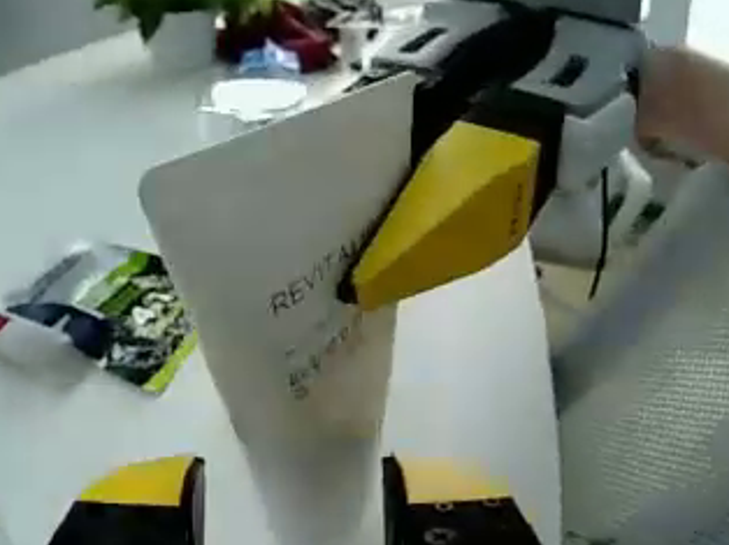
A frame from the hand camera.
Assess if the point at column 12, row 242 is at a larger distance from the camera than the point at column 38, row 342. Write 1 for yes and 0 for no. 1
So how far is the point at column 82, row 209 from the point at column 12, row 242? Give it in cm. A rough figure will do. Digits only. 8
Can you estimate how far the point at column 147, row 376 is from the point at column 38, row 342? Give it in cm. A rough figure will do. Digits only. 7
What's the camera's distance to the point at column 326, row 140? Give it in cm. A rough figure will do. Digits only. 8
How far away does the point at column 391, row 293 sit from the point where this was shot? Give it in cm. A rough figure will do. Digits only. 9
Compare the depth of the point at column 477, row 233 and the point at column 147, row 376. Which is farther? point at column 147, row 376
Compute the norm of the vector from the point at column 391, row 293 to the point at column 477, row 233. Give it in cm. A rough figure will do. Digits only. 2
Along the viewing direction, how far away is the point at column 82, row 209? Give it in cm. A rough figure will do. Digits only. 41
